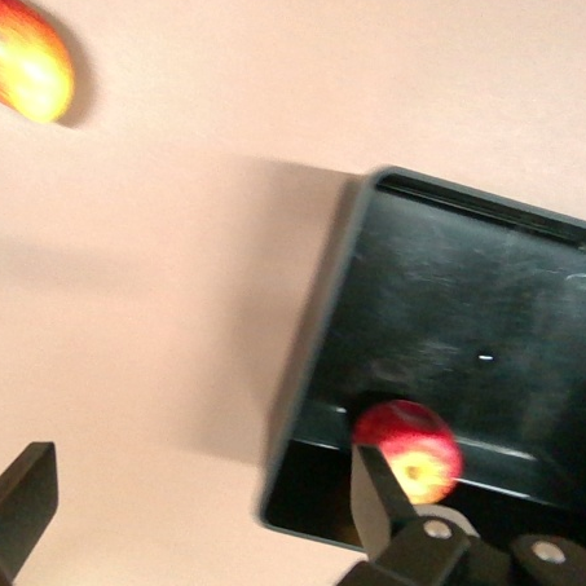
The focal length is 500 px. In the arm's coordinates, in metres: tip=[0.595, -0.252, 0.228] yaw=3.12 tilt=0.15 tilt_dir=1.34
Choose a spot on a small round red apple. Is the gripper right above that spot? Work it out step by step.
Small round red apple: pixel (419, 449)
Where the gripper would land: (231, 292)
Gap right in the image ≈ 0.131 m
Gap up in the image ≈ -0.099 m
Image right, in the arm's axes = (cos(yaw), sin(yaw)) = (cos(3.12), sin(3.12)) = (-1.000, 0.022)
Image up, in the arm's axes = (-sin(yaw), cos(yaw)) = (-0.022, -1.000)
Move = gap right * image right + gap up * image up = 0.131 * (-1.000, 0.022) + (-0.099) * (-0.022, -1.000) = (-0.129, 0.102) m
Goal = tip + move = (0.595, -0.252) + (-0.129, 0.102) = (0.466, -0.150) m
Length of the move = sqrt((-0.129)^2 + 0.102^2) = 0.164 m
Lined up (within 0.02 m)? 0.164 >= 0.02, so no
